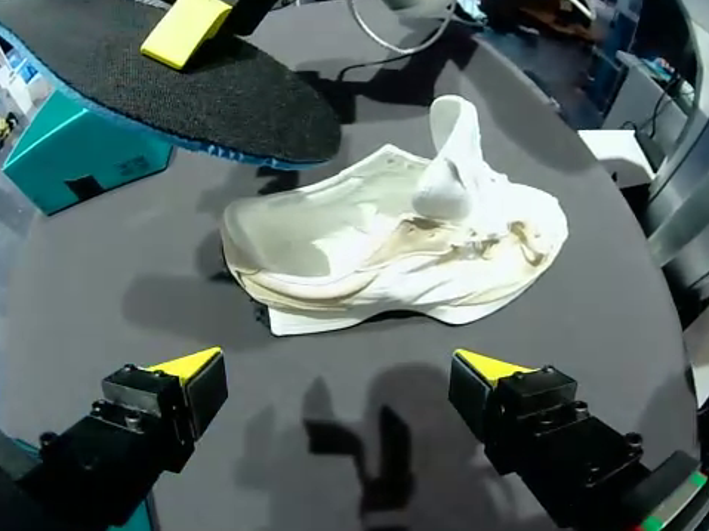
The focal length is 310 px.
Say the depth of point column 133, row 287. Measure in centimetres. Reply in plain English.
Answer: It's about 28.9 centimeters away.
From where this photo was taken, how far away is point column 172, row 383 in centimetres? Reply in plain English.
Answer: About 6.7 centimeters.
What depth does the camera see point column 592, row 89 at in centimetres? Reply in plain English.
Answer: 169.0 centimeters or so.
